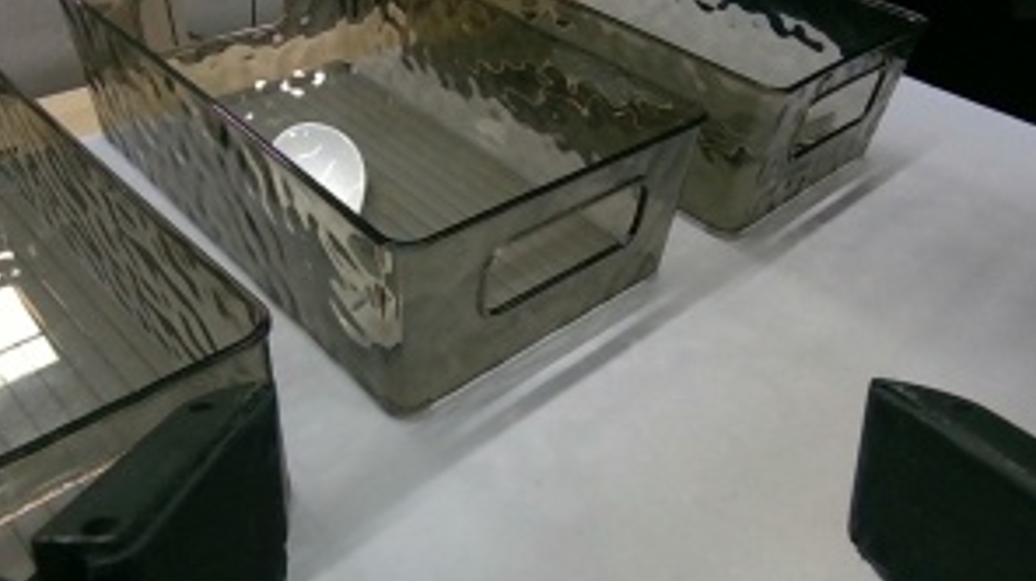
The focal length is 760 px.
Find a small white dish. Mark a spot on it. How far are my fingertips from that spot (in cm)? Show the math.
Where the fingertips would meet: pixel (575, 418), depth ≈ 11.4 cm
Small white dish: pixel (313, 145), depth ≈ 34.8 cm
Ahead = object depth − fingertip depth = 34.8 − 11.4 = 23.4 cm
Right of the fingertips ≈ -10.0 cm
Down from the fingertips ≈ -11.0 cm
Total distance = √(ahead² + right² + down²) = √(23.4² + (-10.0)² + (-11.0)²) = 27.7 cm
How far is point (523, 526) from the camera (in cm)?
24.3
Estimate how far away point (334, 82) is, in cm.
44.3
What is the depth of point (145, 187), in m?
0.36
